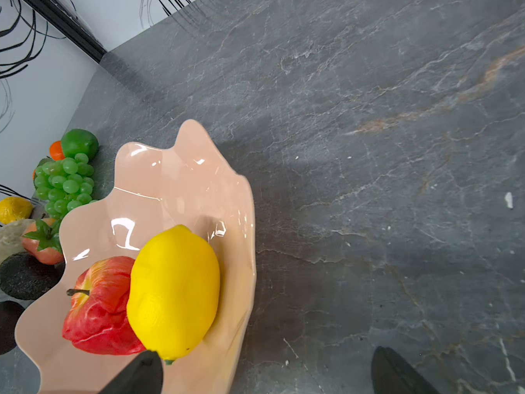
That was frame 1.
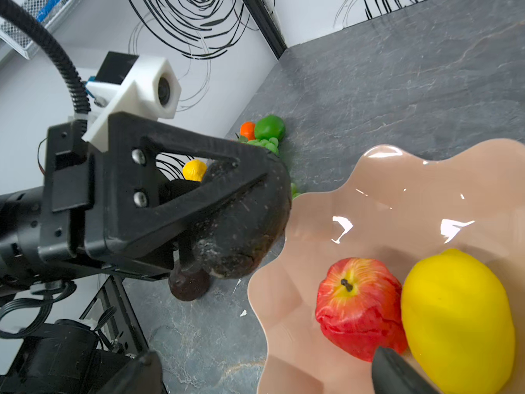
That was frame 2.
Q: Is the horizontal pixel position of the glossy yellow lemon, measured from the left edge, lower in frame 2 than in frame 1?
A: no
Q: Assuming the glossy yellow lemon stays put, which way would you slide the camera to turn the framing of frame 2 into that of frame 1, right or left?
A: right
